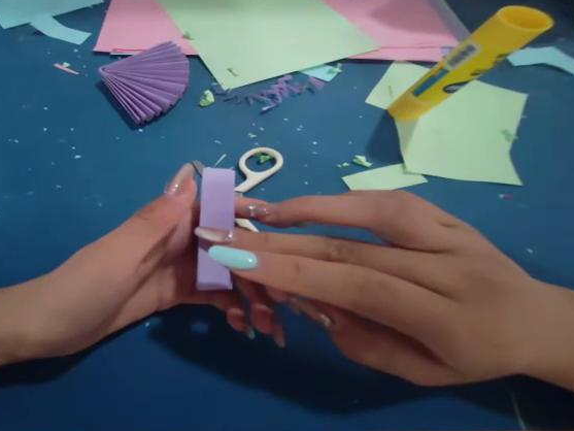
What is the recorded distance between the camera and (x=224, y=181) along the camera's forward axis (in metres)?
0.145

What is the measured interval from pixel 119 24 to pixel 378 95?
24.3 cm

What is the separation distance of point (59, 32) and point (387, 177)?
31.9 cm

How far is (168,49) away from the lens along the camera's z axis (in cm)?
21.9

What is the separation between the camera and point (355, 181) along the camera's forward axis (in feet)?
0.787

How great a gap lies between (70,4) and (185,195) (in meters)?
0.320

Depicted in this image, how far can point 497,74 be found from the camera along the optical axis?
313 mm

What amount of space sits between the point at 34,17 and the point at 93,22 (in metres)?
0.057

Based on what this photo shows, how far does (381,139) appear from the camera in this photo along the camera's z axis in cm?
25.8

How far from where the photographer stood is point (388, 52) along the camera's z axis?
287 millimetres

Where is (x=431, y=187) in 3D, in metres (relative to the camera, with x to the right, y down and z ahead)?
(0.092, -0.027, 0.253)

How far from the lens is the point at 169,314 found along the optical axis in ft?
0.594

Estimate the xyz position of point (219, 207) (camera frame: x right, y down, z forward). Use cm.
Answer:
(-3.0, -0.4, 14.4)

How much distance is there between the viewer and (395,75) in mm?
285

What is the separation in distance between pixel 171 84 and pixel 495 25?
189 mm

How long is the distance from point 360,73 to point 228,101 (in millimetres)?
119

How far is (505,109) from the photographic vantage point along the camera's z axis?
29.4cm

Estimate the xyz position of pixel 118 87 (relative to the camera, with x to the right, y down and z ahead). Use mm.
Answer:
(-122, -125, 201)
